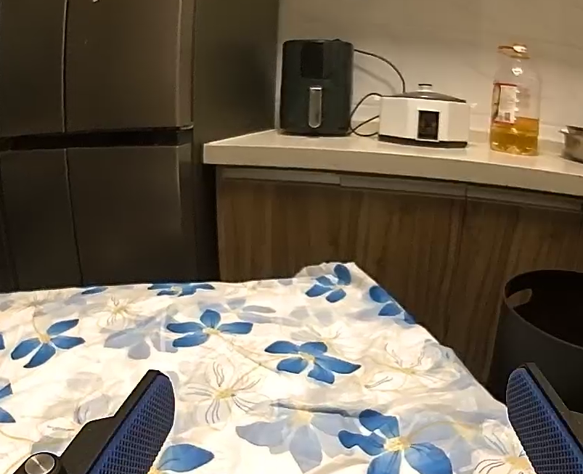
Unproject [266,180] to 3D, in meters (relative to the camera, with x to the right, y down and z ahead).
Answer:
(-0.061, -0.137, 1.066)

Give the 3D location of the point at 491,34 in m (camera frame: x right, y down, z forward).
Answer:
(0.659, -0.703, 1.285)

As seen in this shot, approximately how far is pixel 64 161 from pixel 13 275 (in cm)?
50.9

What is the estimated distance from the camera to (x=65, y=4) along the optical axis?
36.60 inches

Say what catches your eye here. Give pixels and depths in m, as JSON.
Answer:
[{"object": "dark fridge", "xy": [106, 33], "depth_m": 0.924}]

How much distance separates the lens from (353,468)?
0.308 metres

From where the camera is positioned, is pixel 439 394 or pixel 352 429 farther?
pixel 439 394

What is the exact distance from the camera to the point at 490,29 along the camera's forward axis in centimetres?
128.0

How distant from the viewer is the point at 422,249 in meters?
1.009

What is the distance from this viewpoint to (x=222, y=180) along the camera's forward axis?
3.604 feet

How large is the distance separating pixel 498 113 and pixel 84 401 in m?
1.251

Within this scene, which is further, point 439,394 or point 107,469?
point 439,394

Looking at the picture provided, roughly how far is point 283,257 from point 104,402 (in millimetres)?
770

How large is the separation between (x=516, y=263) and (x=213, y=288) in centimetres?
71.8

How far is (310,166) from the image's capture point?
3.326ft

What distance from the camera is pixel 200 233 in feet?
3.608

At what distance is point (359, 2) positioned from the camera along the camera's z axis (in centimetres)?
137.6
